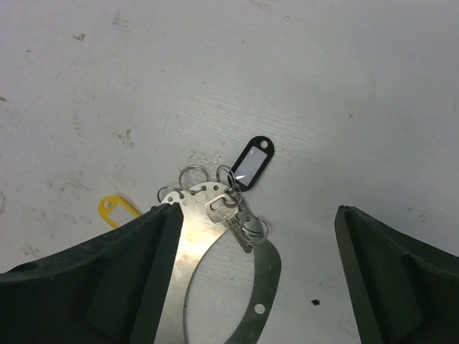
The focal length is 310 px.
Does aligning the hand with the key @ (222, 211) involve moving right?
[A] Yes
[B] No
B
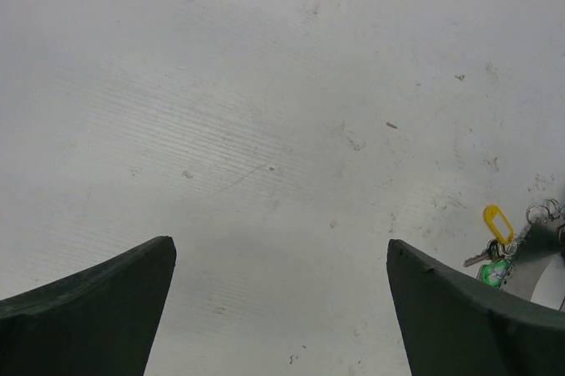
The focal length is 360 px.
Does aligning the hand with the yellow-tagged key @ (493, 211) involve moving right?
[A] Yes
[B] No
A
